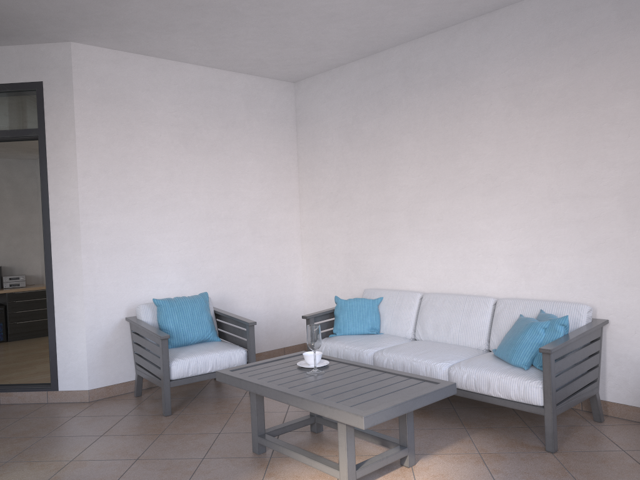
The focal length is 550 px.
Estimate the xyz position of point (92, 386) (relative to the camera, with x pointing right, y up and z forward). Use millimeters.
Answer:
(-1849, -1190, 4499)

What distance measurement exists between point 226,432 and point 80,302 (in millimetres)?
1716

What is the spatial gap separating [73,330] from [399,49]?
3.62 meters

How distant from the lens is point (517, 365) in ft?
11.2

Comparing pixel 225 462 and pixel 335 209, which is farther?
pixel 335 209

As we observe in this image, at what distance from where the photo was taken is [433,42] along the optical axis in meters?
4.58

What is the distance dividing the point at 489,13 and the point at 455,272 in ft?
6.61

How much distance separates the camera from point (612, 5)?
11.6 feet

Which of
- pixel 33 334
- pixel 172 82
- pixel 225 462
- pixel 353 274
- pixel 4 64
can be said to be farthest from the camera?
pixel 33 334

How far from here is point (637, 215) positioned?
3.49m

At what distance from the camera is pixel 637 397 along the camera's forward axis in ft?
11.6

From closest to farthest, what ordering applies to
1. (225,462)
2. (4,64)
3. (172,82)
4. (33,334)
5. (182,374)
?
(225,462) → (182,374) → (4,64) → (172,82) → (33,334)

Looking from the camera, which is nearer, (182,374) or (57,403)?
(182,374)

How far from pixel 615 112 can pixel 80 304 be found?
4.16 meters

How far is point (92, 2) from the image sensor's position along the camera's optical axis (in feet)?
12.2

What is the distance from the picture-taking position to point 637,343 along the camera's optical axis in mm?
3520

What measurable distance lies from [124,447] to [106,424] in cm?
54

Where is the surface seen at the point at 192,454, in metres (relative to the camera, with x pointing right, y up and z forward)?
(-0.77, -1.29, 3.33)

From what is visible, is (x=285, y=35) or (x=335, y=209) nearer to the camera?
(x=285, y=35)

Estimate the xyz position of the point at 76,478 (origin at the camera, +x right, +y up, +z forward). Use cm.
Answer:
(-134, -132, 306)

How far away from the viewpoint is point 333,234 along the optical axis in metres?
5.59

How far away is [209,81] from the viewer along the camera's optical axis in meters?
5.26

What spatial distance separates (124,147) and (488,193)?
3017 millimetres
